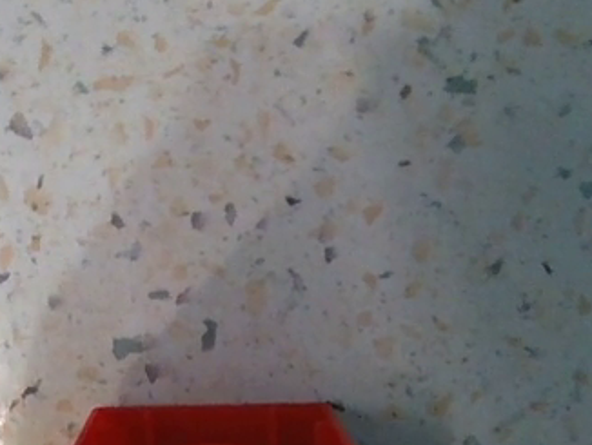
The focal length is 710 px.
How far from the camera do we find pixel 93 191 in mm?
88

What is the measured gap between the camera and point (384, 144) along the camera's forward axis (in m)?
0.09

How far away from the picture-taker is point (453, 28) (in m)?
0.09

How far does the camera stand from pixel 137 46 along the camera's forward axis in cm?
8.8

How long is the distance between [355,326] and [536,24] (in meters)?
0.04

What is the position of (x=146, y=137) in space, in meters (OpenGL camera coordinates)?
(-0.019, 0.011, -0.088)

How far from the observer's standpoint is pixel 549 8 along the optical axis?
0.09 metres

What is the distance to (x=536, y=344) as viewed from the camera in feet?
0.31

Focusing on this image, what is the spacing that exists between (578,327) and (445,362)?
1.7 cm

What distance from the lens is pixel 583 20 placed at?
0.09 m

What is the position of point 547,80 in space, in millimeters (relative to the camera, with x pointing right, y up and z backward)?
(31, 17, -93)

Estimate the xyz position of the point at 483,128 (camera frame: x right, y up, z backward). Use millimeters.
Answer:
(23, 11, -93)

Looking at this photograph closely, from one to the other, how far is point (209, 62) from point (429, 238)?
0.04m

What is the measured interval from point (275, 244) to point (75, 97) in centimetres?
3.1

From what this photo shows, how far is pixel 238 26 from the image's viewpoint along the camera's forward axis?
0.09m

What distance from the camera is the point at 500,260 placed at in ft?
0.31

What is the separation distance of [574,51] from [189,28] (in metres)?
0.05

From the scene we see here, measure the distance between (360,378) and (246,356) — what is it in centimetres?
1.5
